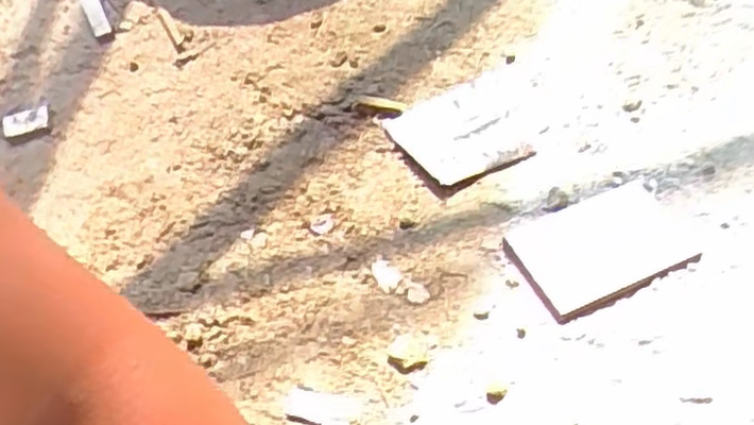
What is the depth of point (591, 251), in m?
0.523
